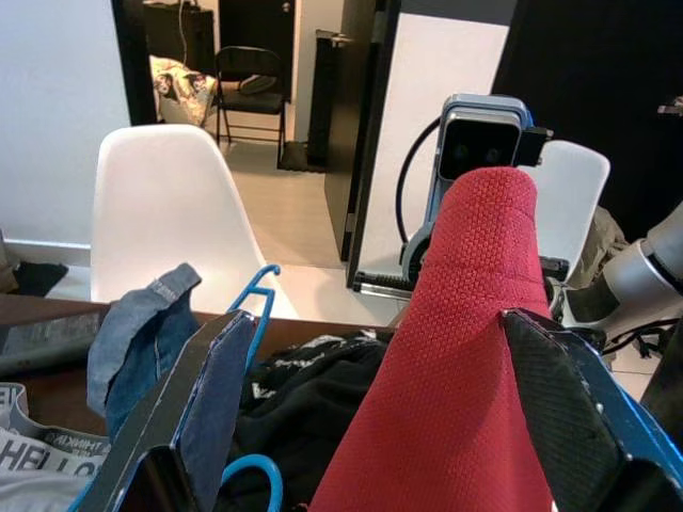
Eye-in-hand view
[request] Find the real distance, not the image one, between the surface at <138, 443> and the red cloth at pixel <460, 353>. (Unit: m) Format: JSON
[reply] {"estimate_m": 0.077}
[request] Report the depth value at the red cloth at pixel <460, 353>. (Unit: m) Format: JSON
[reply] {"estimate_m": 0.112}
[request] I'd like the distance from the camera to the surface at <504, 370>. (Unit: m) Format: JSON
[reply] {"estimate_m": 0.111}
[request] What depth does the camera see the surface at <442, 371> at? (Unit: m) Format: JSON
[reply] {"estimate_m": 0.112}
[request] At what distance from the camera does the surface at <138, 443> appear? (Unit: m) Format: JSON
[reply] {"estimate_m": 0.066}
